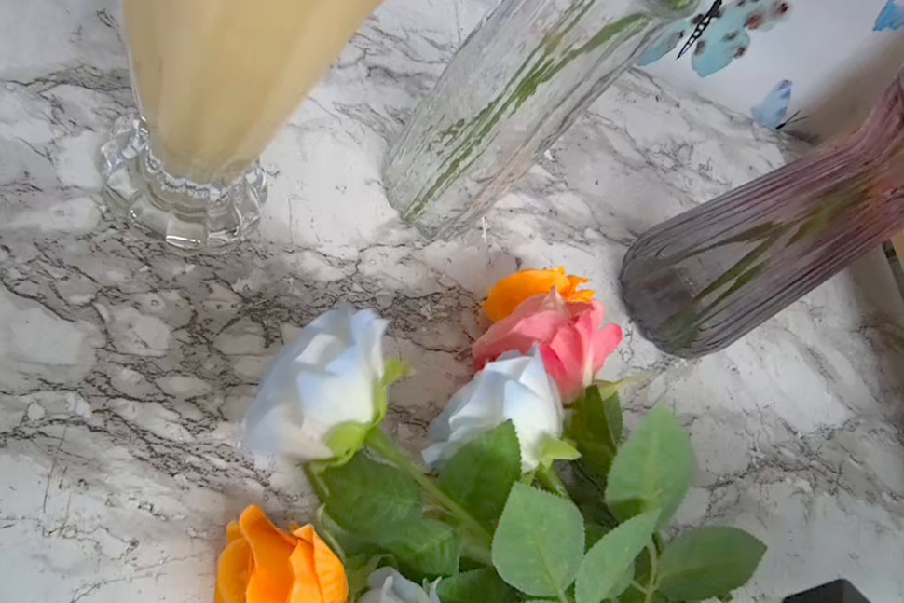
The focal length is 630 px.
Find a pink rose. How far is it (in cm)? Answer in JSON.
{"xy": [565, 328], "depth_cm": 33.5}
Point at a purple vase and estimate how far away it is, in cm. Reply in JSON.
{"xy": [719, 266], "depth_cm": 42.0}
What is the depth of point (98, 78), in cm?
35.4
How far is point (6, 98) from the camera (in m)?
0.327
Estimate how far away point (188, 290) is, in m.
0.332
